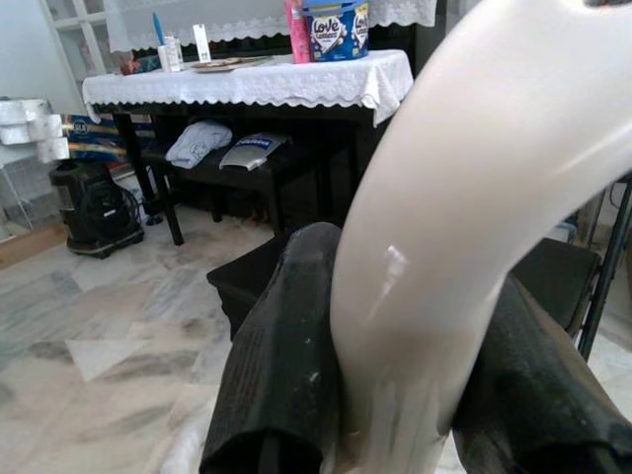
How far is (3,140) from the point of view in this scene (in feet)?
5.39

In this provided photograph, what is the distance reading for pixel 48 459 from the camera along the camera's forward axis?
0.89m

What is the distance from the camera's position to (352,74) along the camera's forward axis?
103.3cm

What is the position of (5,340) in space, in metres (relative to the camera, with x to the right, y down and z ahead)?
(-0.991, 0.368, 1.260)

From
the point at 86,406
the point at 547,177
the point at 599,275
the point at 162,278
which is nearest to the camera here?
the point at 547,177

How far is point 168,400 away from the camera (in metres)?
0.99

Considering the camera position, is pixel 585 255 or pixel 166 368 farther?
pixel 166 368

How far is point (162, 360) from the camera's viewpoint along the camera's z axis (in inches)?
43.71

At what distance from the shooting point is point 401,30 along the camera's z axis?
1.16m

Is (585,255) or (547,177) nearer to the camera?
(547,177)

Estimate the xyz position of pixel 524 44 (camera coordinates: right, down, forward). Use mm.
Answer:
(32, -28, 60)

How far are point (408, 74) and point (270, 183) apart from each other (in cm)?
51.3

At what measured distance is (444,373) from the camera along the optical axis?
0.194 feet

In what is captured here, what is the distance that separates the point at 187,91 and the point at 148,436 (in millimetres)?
1050

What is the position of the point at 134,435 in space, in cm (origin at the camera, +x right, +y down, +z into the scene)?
(-42.0, 49.4, 91.5)

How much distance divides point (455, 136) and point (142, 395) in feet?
3.78

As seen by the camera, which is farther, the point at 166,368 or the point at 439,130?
the point at 166,368

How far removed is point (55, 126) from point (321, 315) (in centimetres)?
188.7

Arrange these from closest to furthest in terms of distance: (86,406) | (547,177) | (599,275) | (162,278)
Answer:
(547,177) < (599,275) < (86,406) < (162,278)

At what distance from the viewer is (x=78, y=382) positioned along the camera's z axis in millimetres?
1069

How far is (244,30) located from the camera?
55.08 inches

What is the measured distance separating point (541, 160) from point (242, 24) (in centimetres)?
153.8

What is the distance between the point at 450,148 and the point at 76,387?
4.188 ft
